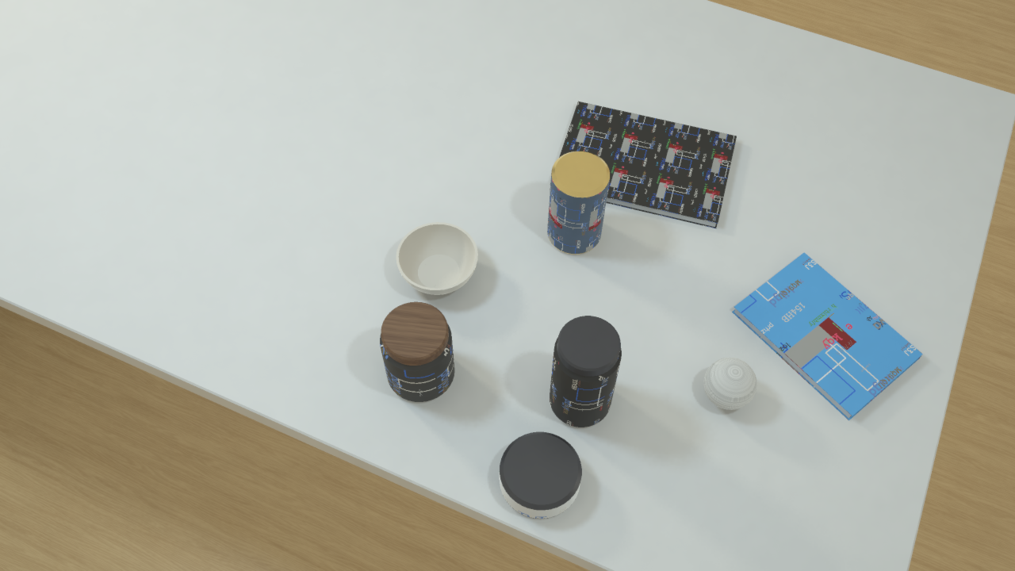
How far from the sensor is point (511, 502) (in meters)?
1.000

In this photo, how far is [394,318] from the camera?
1.020 meters

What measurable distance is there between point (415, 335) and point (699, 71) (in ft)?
1.972

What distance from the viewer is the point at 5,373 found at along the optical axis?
1.839 metres

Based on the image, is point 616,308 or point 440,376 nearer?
point 440,376

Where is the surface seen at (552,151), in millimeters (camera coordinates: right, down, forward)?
(58, -175, 1270)

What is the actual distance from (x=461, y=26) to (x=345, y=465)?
0.808 meters

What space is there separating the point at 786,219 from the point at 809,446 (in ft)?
0.990

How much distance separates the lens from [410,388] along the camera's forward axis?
3.430ft

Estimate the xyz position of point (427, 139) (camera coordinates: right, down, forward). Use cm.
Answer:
(-10.4, -19.0, 127.9)

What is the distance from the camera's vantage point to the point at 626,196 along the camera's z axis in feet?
3.992

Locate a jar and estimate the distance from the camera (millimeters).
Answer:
(584, 370), 952 millimeters

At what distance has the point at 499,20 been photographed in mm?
1397

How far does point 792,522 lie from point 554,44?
72.4 centimetres

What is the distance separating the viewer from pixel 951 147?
1277mm

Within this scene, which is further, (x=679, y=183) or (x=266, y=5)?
(x=266, y=5)

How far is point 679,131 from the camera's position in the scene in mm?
1273

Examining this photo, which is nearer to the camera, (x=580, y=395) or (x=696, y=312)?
(x=580, y=395)
